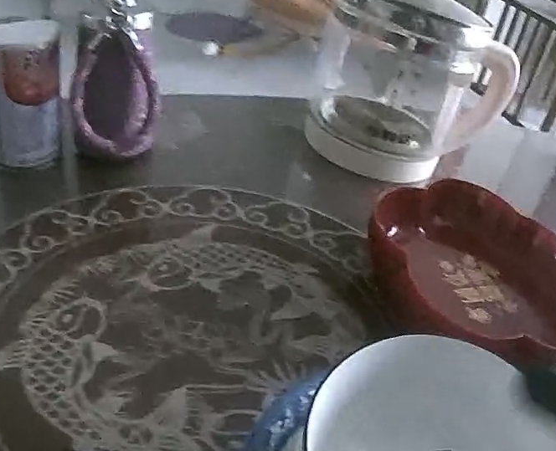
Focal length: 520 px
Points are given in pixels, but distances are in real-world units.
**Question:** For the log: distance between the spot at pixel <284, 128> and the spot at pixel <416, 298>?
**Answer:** roughly 0.304 m

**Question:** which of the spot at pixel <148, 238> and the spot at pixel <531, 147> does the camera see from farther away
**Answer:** I'd go with the spot at pixel <531, 147>.

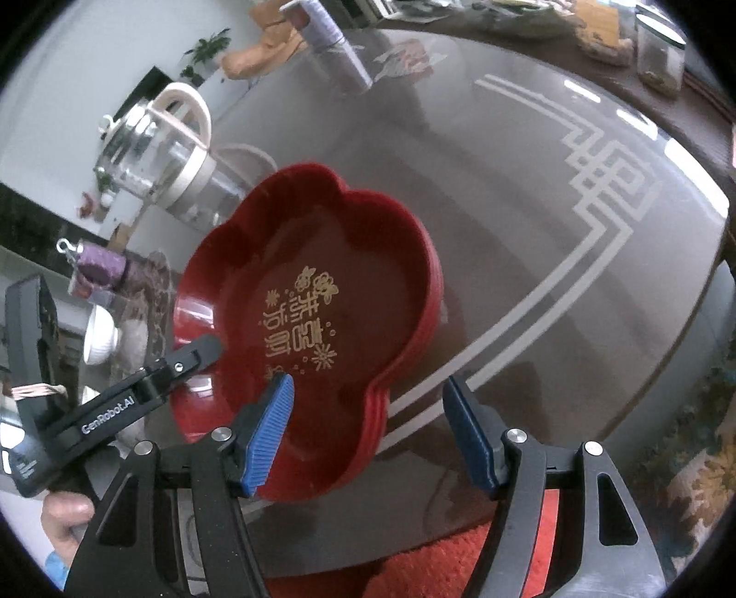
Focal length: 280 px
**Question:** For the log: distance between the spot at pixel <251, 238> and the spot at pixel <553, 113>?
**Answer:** roughly 0.248 m

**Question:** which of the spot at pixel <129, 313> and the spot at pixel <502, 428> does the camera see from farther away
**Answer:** I'd go with the spot at pixel <129, 313>.

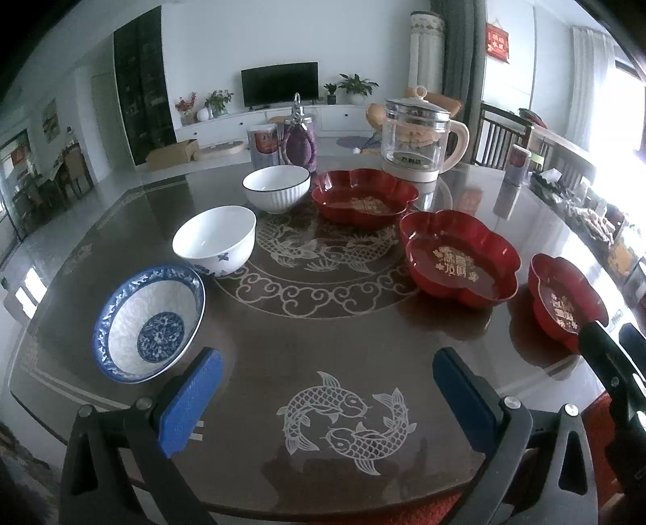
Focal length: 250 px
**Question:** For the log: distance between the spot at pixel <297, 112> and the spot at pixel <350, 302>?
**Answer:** roughly 0.409 m

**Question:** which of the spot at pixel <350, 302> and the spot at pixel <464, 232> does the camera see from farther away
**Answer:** I'd go with the spot at pixel <464, 232>.

